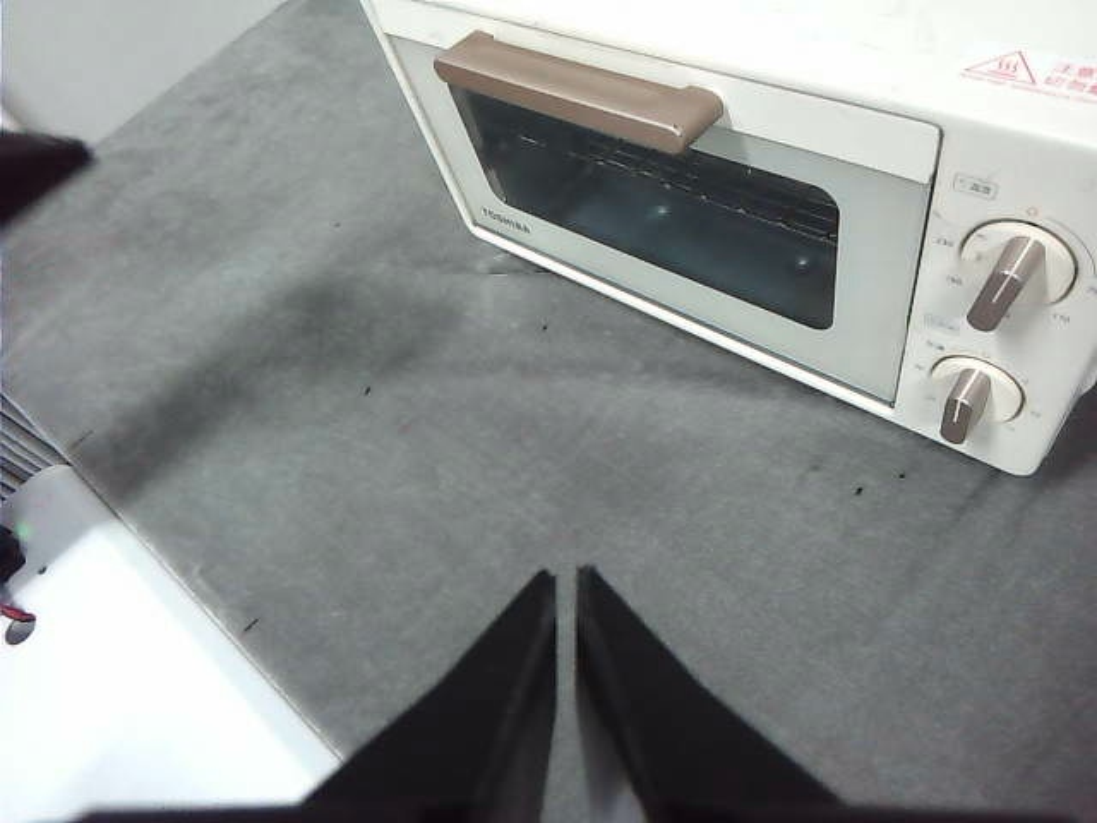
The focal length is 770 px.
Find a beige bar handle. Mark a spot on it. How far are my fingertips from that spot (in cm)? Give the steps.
Where the fingertips would meet: pixel (568, 594), depth ≈ 12.3 cm
Beige bar handle: pixel (645, 112), depth ≈ 29.7 cm
Ahead = object depth - fingertip depth = 29.7 - 12.3 = 17.4 cm
Right of the fingertips ≈ 3.1 cm
Down from the fingertips ≈ -14.3 cm
Straight-line distance = sqrt(ahead^2 + right^2 + down^2) = sqrt(17.4^2 + 3.1^2 + (-14.3)^2) = 22.7 cm
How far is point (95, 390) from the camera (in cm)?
56.8
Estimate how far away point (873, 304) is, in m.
0.33
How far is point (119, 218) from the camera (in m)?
0.68
